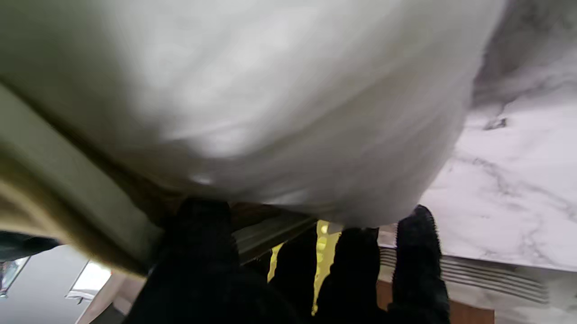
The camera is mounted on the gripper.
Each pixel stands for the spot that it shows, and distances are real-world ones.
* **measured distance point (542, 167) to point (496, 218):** 9.5 cm.
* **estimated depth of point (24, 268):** 281.0 cm.
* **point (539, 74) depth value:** 11.7 cm.
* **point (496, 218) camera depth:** 24.0 cm.
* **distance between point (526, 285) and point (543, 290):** 1.7 cm.
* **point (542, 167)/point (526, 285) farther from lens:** Point (526, 285).
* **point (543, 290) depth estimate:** 31.4 cm.
